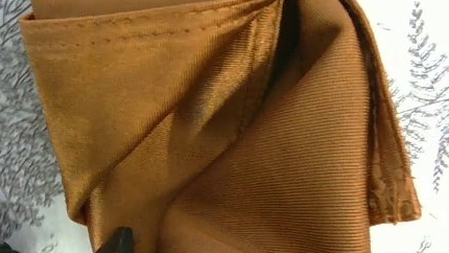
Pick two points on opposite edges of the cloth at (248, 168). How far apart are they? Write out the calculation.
True span ≈ 10.3 cm
Endpoints: (71, 217), (398, 128)
Apparent span = √((398 − 71)² + (217 − 128)²) = 339 px
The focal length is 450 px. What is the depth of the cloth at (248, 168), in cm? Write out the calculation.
Distance = focal length × true span ÷ apparent span = 450 × 10.3 ÷ 339 = 13.7 cm
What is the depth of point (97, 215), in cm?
14.2
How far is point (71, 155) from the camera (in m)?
0.13
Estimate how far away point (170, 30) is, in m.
0.12
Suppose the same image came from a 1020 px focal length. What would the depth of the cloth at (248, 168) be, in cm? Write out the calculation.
Distance = focal length × true span ÷ apparent span = 1020 × 10.3 ÷ 339 = 31.0 cm
